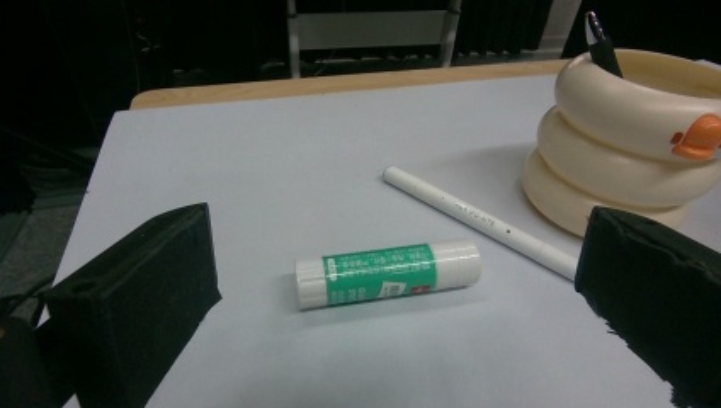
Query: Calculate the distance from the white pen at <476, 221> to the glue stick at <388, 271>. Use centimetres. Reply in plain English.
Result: 8 cm or so.
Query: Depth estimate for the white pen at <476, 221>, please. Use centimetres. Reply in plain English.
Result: Close to 24 cm.
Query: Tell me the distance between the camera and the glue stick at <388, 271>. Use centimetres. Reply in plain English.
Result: 19 cm from the camera.
